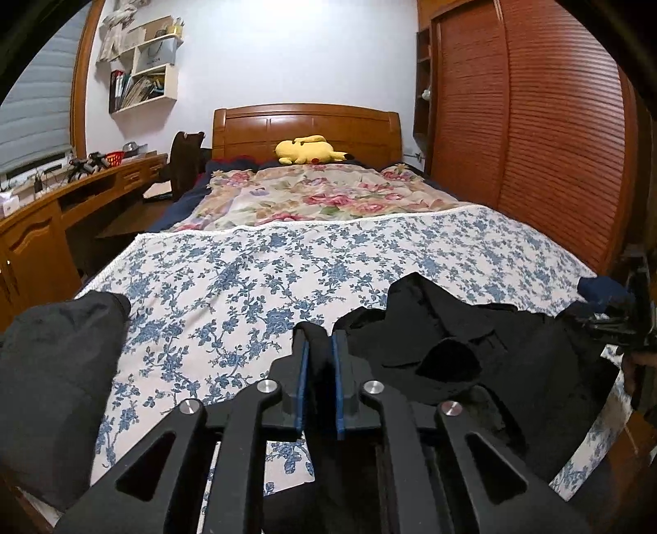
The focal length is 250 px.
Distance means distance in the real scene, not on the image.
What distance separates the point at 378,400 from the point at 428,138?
72.57 inches

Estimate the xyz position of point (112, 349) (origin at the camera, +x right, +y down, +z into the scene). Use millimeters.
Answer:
(-289, 99, 250)

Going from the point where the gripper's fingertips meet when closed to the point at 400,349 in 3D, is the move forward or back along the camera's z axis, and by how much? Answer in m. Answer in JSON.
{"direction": "forward", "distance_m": 0.160}

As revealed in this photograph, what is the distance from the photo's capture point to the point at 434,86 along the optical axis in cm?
125.2

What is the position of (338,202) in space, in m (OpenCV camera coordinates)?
(0.062, -0.291, 0.946)

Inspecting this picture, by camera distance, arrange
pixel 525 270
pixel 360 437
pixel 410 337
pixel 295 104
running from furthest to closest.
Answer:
pixel 295 104 > pixel 525 270 > pixel 410 337 > pixel 360 437

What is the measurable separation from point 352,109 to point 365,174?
2.302 ft

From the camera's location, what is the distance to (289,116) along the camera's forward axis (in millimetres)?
1553

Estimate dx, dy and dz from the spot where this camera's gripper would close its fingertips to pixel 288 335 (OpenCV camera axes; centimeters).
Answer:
(-4.6, 4.4, 20.9)

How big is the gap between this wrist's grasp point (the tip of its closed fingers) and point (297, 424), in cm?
6.3

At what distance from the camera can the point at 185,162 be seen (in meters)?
1.094

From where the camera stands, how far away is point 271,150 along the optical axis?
1626 millimetres

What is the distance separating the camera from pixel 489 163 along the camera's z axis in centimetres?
97.0

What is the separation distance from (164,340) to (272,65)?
1.937 meters

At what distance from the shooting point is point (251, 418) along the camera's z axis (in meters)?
0.064

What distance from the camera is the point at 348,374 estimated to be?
8.9 centimetres

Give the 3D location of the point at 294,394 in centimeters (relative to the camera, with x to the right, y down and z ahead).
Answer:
(-0.9, 3.8, 7.8)

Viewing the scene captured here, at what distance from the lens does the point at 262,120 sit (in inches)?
60.14

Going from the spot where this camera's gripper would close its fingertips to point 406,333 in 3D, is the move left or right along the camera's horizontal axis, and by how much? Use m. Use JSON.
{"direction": "right", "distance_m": 0.111}

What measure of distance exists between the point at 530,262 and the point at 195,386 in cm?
80.5

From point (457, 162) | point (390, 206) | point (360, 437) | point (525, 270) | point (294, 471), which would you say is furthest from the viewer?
point (457, 162)

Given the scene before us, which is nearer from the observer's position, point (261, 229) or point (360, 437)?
point (360, 437)

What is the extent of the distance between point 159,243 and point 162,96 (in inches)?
53.57

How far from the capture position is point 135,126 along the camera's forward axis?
1.255 m

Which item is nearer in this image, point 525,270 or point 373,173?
point 525,270

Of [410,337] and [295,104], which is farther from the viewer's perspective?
[295,104]

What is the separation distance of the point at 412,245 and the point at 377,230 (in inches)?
4.76
